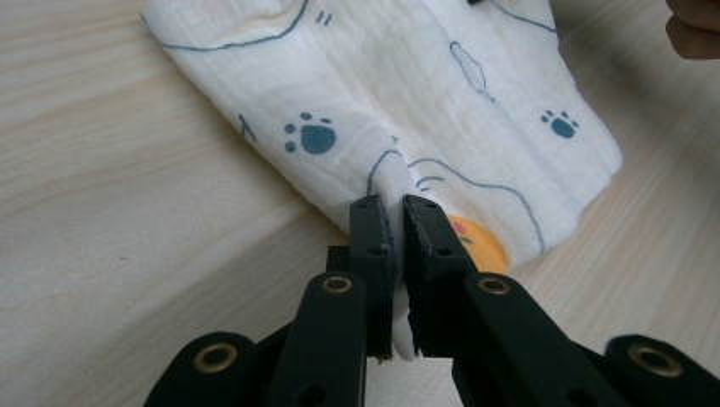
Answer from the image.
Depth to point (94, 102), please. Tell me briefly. I'd estimate 114 mm.
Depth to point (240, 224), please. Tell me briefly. I'd estimate 113 mm.
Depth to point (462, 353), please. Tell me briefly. I'd estimate 73 mm.
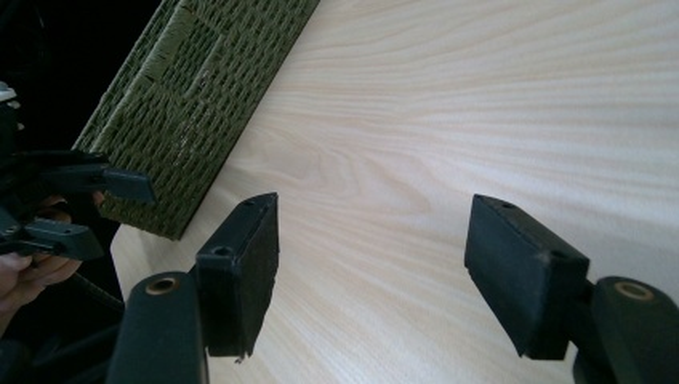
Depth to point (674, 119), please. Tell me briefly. I'd estimate 132 mm.
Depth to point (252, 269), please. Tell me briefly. I'd estimate 76 mm.
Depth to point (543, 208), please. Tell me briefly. I'd estimate 150 mm.
